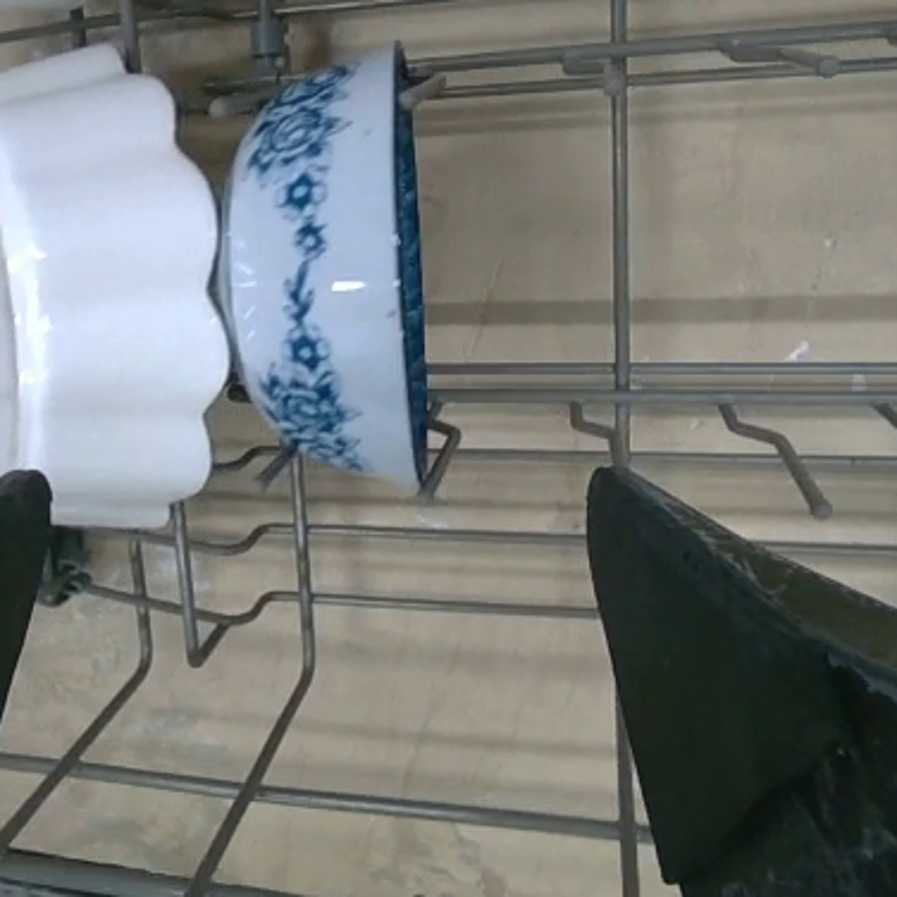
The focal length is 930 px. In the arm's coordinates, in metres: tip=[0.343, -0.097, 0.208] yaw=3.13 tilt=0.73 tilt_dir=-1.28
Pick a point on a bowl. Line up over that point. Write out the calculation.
Bowl: at (320, 282)
Where the gripper would land: (396, 410)
Error right in the picture ≈ -0.016 m
Error up in the picture ≈ 0.028 m
Picture right, in the arm's axes = (cos(yaw), sin(yaw)) = (cos(3.13), sin(3.13)) = (-1.000, 0.012)
Picture up, in the arm's axes = (-sin(yaw), cos(yaw)) = (-0.012, -1.000)
Move = error right × picture right + error up × picture up = -0.016 × (-1.000, 0.012) + 0.028 × (-0.012, -1.000) = (0.016, -0.028) m
Target = tip + move = (0.343, -0.097) + (0.016, -0.028) = (0.359, -0.125) m
Distance to move = √(0.016² + (-0.028)²) = 0.032 m
Lined up to begin with (within 0.02 m)? 0.032 ≥ 0.02, so no
